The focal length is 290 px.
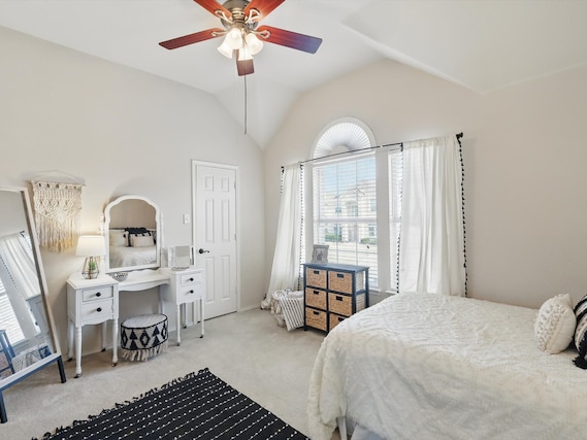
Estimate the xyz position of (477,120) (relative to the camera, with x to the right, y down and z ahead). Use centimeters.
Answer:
(162, -89, 269)

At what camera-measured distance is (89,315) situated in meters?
2.47

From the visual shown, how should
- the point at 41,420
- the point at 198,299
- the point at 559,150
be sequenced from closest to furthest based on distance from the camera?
1. the point at 41,420
2. the point at 559,150
3. the point at 198,299

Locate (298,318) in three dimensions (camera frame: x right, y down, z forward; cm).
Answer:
(5, 117, 348)

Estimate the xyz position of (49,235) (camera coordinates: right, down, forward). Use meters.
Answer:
(-2.24, 0.14, 2.57)

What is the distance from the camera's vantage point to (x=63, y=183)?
8.66ft

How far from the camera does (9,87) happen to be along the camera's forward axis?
241cm

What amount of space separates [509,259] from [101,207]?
12.6 ft

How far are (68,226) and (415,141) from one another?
345cm

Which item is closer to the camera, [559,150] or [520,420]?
[520,420]

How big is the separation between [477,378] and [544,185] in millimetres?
1861

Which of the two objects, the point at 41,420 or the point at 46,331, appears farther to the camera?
the point at 46,331

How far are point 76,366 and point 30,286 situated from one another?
78 centimetres

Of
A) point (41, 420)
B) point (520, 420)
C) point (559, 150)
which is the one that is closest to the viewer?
point (520, 420)

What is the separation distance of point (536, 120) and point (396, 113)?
3.83 ft

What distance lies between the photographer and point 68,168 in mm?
2713

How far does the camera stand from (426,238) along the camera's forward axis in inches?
112

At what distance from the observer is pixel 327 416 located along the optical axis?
1658 millimetres

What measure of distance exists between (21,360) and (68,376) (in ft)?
1.38

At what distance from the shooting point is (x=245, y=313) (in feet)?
13.4

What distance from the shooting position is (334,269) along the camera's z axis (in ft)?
10.7

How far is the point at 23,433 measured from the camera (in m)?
1.74
